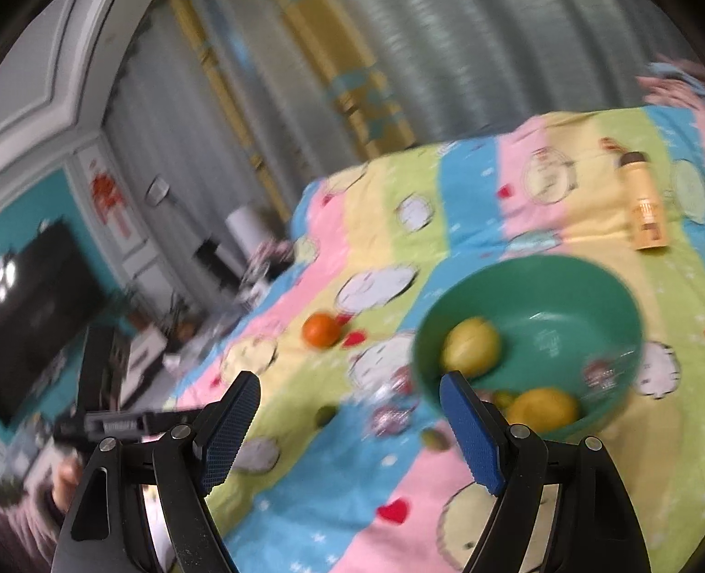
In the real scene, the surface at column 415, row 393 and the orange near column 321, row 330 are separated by 19.1 cm, point to point.
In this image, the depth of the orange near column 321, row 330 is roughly 42.4 cm.
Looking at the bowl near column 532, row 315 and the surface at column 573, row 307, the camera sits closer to the surface at column 573, row 307.
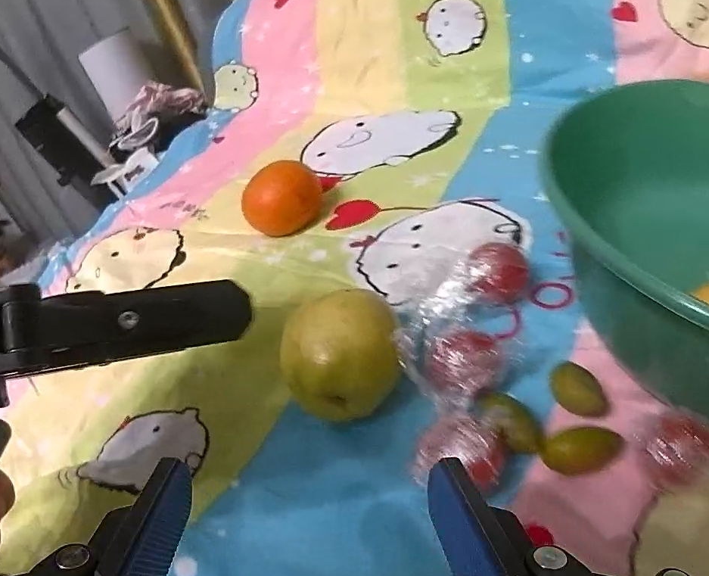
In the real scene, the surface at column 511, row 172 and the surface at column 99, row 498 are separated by 34.8 cm, point to point.
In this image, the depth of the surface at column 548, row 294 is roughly 23.3 cm.
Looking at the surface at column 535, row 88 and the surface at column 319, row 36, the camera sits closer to the surface at column 535, row 88.
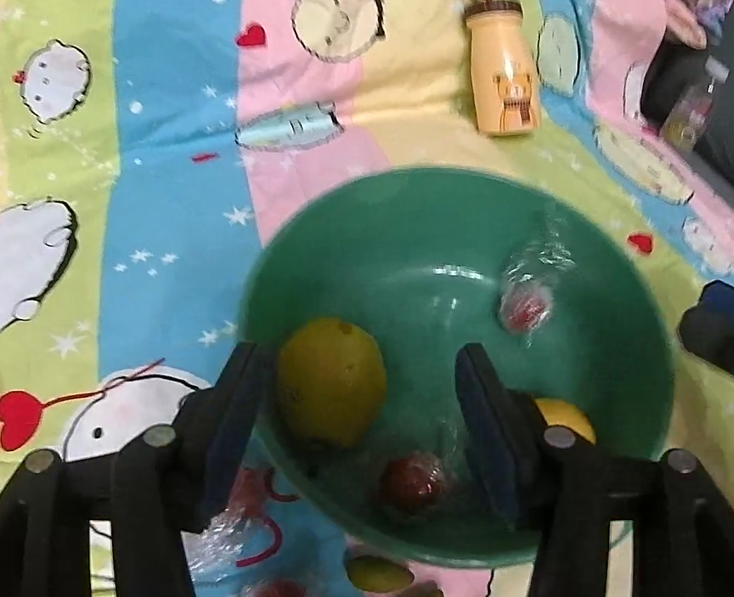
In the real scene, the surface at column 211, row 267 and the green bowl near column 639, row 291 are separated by 26.6 cm, point to point.
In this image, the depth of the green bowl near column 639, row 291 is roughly 20.1 cm.
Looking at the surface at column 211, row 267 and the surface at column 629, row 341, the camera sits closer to the surface at column 629, row 341.
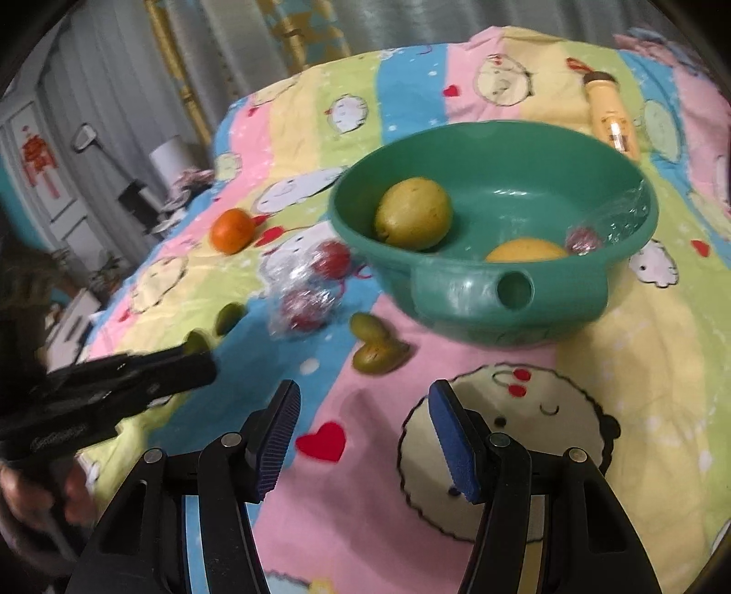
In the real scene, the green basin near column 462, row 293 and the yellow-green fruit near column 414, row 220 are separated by 11.9 cm, point to point.
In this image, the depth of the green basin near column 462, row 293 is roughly 8.6 cm.
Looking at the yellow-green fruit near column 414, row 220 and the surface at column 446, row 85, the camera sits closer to the yellow-green fruit near column 414, row 220.
